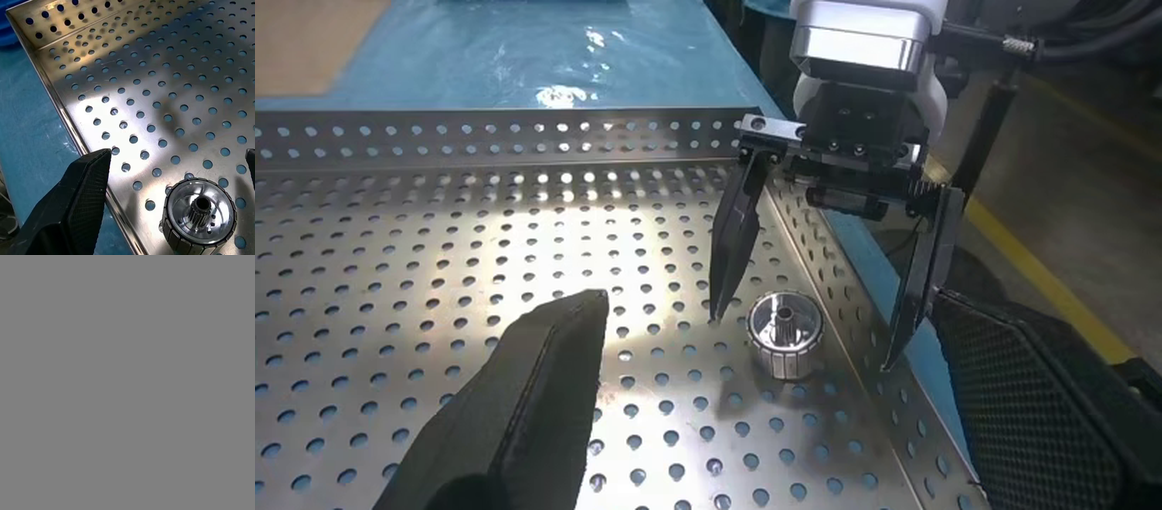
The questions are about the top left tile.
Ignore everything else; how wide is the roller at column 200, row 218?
It's about 3.8 centimeters across.

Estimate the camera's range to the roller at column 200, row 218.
Roughly 9.5 centimeters.

